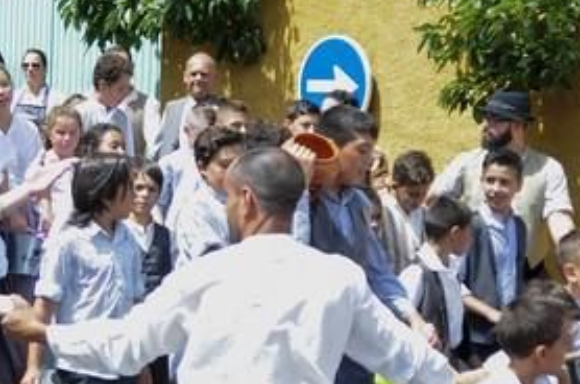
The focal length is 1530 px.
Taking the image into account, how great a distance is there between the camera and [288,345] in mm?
4434

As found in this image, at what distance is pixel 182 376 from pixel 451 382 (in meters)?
0.88

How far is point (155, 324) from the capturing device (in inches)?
184

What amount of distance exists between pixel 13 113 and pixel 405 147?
281 cm

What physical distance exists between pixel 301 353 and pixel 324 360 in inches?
3.2

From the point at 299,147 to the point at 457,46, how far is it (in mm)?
3836

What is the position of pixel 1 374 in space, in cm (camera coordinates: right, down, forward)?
(-174, 110, 911)

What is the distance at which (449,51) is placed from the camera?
31.9ft

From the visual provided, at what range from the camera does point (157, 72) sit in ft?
42.3

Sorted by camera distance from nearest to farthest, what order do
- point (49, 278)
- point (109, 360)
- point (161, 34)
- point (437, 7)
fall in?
point (109, 360) → point (49, 278) → point (437, 7) → point (161, 34)

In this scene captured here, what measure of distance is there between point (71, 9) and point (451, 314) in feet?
21.5

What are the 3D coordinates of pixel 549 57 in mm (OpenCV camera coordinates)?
(1543, -801, 9305)

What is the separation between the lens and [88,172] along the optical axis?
6.81 m

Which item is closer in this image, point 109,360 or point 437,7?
point 109,360

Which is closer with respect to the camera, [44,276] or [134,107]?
[44,276]

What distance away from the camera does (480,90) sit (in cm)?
965

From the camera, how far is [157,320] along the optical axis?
4.67 meters

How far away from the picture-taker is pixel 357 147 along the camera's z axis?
6.15 m

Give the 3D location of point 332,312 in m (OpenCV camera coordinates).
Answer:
(0.12, 0.35, 4.49)

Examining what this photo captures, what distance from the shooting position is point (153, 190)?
305 inches

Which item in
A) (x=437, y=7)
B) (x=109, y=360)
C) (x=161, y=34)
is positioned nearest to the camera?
(x=109, y=360)

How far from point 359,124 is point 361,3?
16.3 feet

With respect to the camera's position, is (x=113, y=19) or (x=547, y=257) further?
(x=113, y=19)
